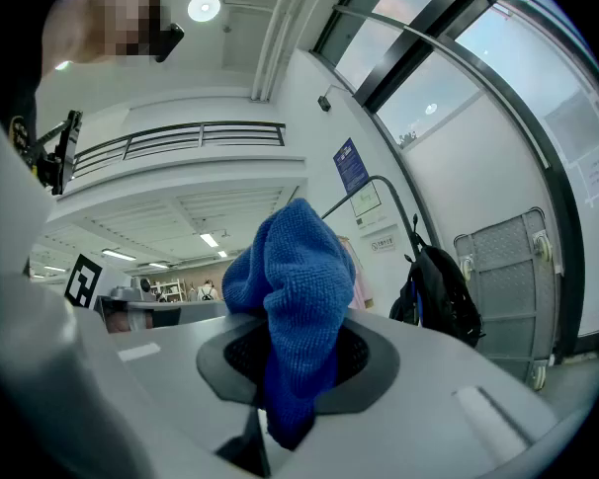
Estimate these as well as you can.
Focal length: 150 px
### please estimate depth for the pole at (x=395, y=195)
Use feet.
Around 1.8 ft.

### I want to know how far the spot at (x=318, y=144) is from the camera. Use feet.
Around 5.2 ft.

